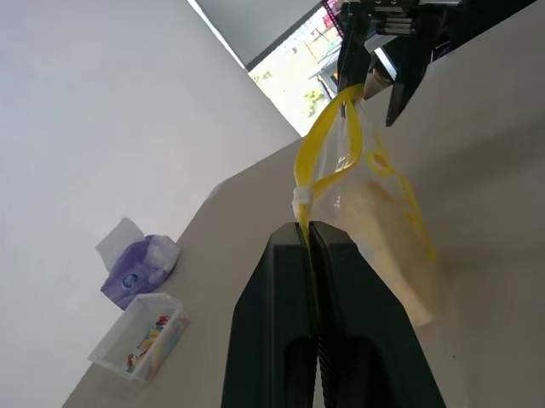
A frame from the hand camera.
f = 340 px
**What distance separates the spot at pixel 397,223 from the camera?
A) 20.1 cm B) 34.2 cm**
A

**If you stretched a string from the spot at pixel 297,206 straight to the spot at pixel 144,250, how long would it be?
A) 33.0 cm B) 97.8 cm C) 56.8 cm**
C

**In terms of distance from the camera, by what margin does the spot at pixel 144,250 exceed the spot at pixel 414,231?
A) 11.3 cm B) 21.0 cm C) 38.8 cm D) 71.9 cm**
C

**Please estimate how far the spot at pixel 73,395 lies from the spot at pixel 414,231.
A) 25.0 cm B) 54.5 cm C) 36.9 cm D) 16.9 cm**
B

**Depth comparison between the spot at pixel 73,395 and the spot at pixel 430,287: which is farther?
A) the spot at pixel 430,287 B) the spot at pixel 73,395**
B

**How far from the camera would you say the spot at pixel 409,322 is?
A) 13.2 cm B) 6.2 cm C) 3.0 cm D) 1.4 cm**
B

